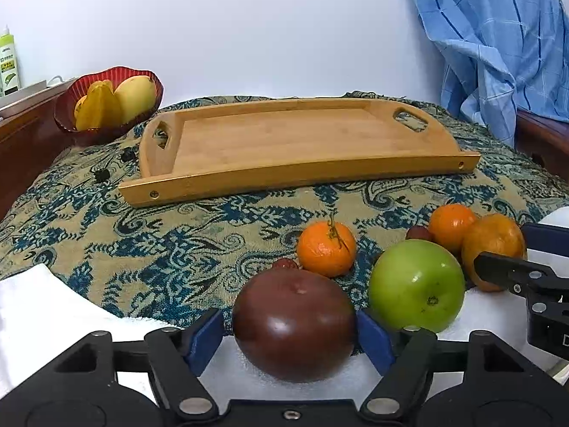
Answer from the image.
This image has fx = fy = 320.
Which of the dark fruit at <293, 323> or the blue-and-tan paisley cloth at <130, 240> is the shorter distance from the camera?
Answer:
It looks like the dark fruit is nearer.
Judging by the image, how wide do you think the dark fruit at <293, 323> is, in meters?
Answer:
0.057 m, roughly.
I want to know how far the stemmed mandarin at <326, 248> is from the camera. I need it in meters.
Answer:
Around 0.201 m.
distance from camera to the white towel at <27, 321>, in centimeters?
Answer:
15.4 cm, roughly.
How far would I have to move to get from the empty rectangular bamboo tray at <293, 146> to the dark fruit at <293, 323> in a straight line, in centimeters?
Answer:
Around 26.4 cm.
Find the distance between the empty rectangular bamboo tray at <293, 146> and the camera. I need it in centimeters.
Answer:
35.3 cm from the camera.
